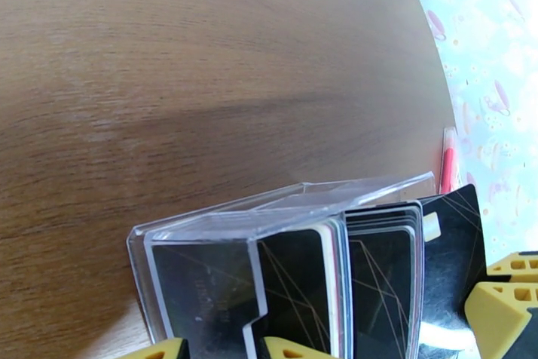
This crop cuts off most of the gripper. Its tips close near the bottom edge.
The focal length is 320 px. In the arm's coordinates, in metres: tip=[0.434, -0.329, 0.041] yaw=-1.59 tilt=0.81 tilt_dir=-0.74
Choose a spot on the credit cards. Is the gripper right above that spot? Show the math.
Credit cards: pixel (378, 274)
Going straight down, the gripper lands at: (236, 344)
Offset right in the picture ≈ 0.037 m
Offset up in the picture ≈ 0.021 m
Picture right, in the arm's axes = (cos(yaw), sin(yaw)) = (cos(-1.59), sin(-1.59)) = (-0.019, -1.000)
Picture up, in the arm's axes = (-sin(yaw), cos(yaw)) = (1.000, -0.019)
Move = offset right * picture right + offset up * picture up = 0.037 * (-0.019, -1.000) + 0.021 * (1.000, -0.019) = (0.020, -0.037) m
New position = tip + move = (0.434, -0.329) + (0.020, -0.037) = (0.454, -0.366) m
Length of the move = sqrt(0.020^2 + (-0.037)^2) = 0.042 m
Lined up (within 0.02 m)? 0.042 >= 0.02, so no
